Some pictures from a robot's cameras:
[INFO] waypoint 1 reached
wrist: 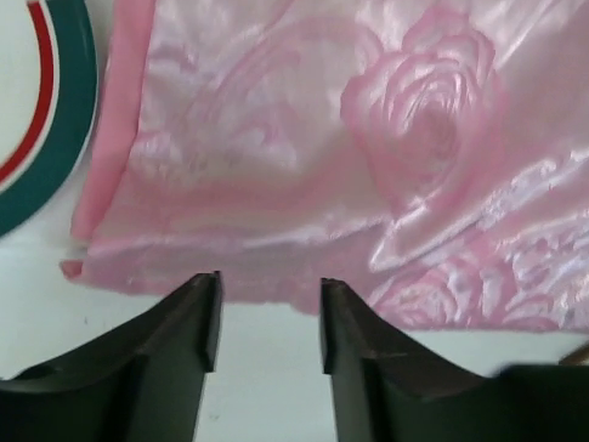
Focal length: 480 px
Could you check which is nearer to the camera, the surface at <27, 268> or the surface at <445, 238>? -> surface at <27, 268>
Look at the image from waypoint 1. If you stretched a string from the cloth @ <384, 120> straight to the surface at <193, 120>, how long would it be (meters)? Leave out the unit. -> 0.117
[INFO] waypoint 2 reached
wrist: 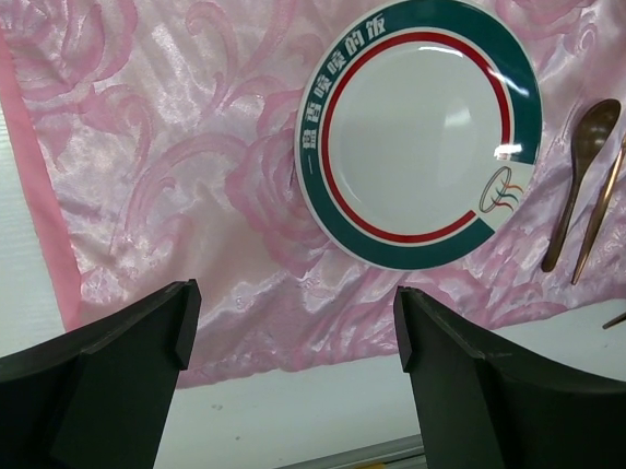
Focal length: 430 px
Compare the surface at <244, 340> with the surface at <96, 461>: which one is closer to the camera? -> surface at <96, 461>
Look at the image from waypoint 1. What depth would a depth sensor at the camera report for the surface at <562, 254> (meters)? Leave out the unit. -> 0.400
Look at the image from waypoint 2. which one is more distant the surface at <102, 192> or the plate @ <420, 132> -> plate @ <420, 132>
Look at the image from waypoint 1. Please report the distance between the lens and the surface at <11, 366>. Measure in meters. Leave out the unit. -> 0.283
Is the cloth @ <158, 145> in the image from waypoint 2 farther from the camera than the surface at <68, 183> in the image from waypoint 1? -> Yes.
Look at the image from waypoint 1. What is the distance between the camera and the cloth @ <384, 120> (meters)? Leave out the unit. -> 0.298
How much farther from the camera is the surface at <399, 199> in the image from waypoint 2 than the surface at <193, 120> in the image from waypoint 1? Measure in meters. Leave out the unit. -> 0.086
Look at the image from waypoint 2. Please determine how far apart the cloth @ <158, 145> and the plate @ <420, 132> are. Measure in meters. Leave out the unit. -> 0.192
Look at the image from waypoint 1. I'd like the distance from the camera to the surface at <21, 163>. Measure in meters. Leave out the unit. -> 0.230
